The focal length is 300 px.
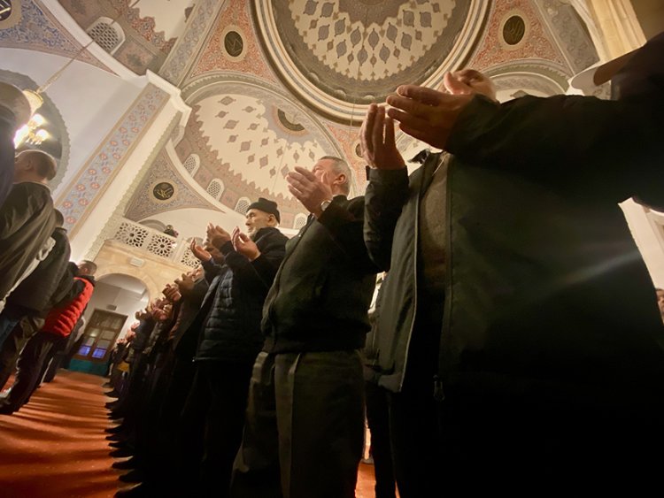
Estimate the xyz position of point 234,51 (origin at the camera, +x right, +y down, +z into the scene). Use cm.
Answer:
(-266, -537, 827)

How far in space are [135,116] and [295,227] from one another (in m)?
7.30

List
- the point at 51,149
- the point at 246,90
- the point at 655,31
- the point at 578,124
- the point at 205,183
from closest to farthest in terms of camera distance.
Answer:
the point at 578,124 < the point at 655,31 < the point at 51,149 < the point at 246,90 < the point at 205,183

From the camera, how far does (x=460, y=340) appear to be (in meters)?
0.50

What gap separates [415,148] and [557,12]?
12.3ft

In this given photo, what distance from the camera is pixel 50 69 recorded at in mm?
6145

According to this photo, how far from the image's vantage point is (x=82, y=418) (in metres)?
3.64

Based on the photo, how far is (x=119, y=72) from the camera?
6.75 meters

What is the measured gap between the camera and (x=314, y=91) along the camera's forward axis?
9680 millimetres

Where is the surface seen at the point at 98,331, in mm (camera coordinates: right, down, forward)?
(-10000, 3529, 13031)

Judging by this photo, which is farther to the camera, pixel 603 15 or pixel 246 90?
pixel 246 90

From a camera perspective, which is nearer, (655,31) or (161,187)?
(655,31)

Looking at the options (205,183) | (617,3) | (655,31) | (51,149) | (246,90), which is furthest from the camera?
(205,183)

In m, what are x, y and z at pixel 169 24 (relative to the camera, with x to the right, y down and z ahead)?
(-3.73, -5.17, 6.98)

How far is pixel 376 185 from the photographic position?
92 cm

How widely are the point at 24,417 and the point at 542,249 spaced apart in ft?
14.8

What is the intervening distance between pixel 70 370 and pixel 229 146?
36.4ft

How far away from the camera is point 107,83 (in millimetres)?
6699

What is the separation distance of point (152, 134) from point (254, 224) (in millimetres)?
6017

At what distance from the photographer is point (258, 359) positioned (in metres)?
1.27

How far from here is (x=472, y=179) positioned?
664 millimetres

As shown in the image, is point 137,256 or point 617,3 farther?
point 137,256

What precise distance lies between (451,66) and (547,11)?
2588 mm
